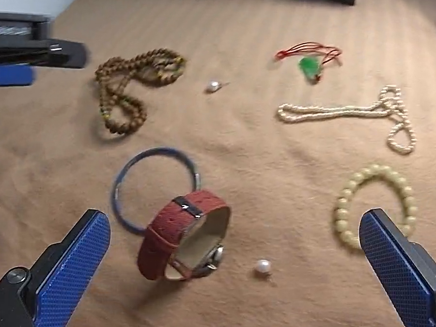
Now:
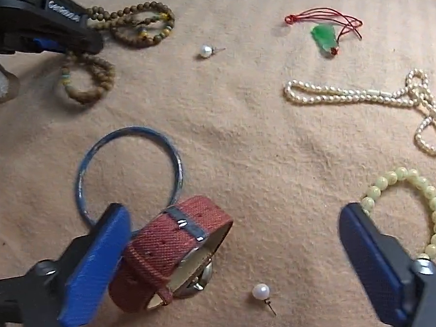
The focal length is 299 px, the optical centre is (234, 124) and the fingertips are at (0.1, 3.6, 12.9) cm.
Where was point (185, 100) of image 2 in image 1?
[198, 125]
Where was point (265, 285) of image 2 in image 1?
[265, 260]
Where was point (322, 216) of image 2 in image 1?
[309, 206]
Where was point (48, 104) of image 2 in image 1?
[87, 135]
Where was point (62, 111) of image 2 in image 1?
[99, 139]
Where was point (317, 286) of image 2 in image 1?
[308, 260]
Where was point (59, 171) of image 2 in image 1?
[98, 185]
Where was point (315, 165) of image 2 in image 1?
[303, 168]
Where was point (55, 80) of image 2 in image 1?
[93, 116]
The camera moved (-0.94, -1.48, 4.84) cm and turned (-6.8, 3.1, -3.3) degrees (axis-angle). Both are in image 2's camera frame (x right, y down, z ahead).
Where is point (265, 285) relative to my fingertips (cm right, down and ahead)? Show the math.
In image 1: (265, 260)
Lens distortion: too large to triangulate
Estimated depth ≈ 12.8 cm
Right of the camera ≈ 1.5 cm
Down from the camera ≈ 7.7 cm
Offset = (right, down, depth) - fingertips = (1.5, 7.7, 12.8) - (0.1, 3.6, 12.9) = (1.4, 4.1, -0.1) cm
Between the fingers? no
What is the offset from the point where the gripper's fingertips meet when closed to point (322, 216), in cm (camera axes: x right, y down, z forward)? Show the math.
In image 1: (309, 206)
Lens distortion: small
Corrected for the turn = (309, 206) rotated by (6.8, -3.1, 3.3) degrees = (287, 172)
Parallax in y = 172 - 216 = -44 px
Pixels from centre = 172 - 124 = 48 px
Depth = (focal length × move down - pixels from centre × move ahead) / parallax = (299 × (-1.48) - 48 × 4.84) / (-44) = (-442.52 - 232.32) / (-44) = -674.84 / (-44) = 15.3 cm
Right of the camera ≈ 4.8 cm
Down from the camera ≈ 5.0 cm
Offset = (right, down, depth) - fingertips = (4.8, 5.0, 15.3) - (0.1, 3.6, 12.9) = (4.7, 1.4, 2.4) cm
Between the fingers? no
